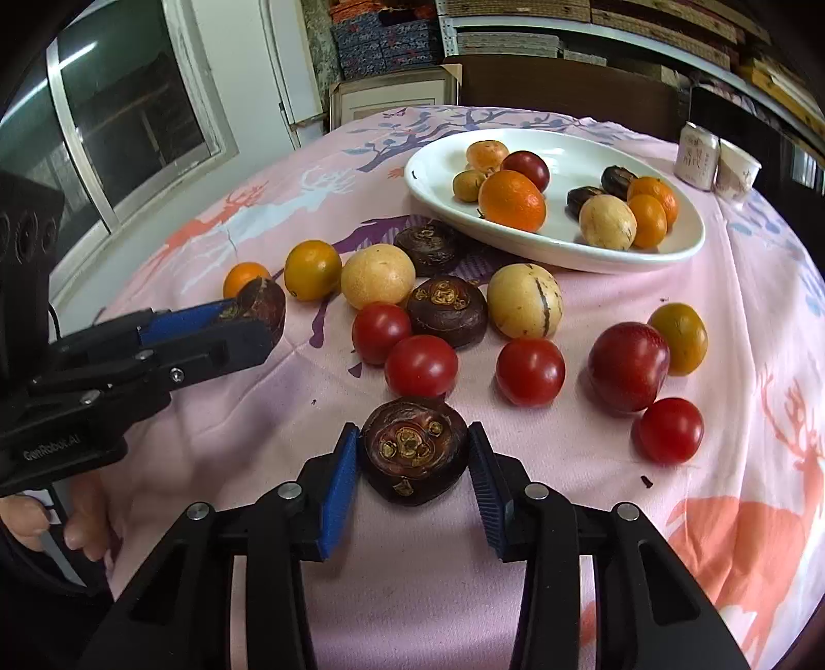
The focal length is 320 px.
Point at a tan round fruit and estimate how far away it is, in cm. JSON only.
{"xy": [379, 273], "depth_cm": 15.7}
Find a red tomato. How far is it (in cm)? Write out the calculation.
Pixel: (528, 366)
Endpoints: (530, 338), (530, 406)
Apparent size = 406 − 338 = 68 px
Actual size ≈ 2.8 cm
Depth = focal length × actual size ÷ apparent size = 320 × 2.8 ÷ 68 = 13.2 cm
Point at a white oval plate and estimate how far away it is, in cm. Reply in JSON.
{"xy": [577, 161], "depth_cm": 26.8}
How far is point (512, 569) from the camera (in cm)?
9.1
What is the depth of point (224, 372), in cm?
10.0
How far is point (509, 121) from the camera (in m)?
0.434
